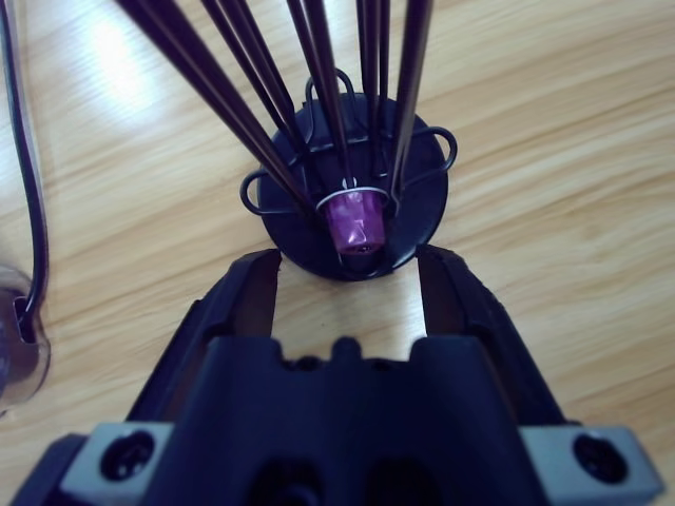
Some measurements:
| the purple capsule_width | 2.7 centimetres |
| the purple capsule depth estimate | 14.1 centimetres |
